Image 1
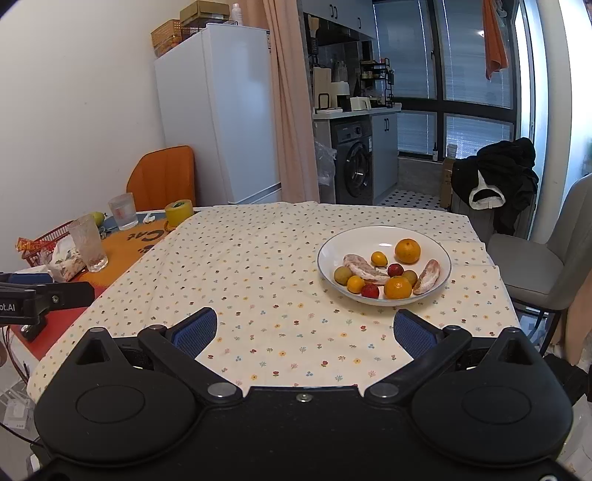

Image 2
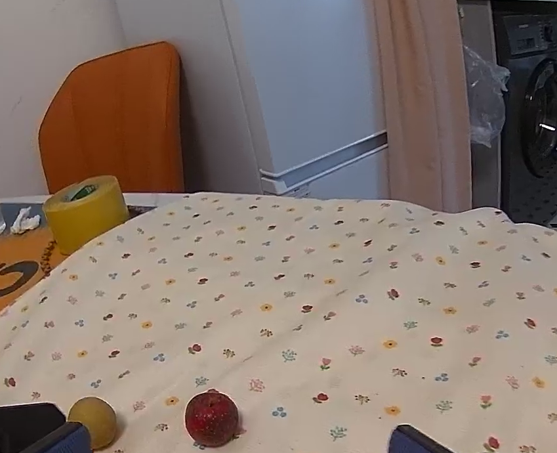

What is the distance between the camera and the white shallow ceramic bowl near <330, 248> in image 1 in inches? 17.9 inches.
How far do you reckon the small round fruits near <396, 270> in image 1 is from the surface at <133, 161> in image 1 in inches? 57.0 inches.
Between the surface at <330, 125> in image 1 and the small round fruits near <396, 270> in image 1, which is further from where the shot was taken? The surface at <330, 125> in image 1.
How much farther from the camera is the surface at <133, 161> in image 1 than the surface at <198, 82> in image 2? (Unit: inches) 9.8 inches.
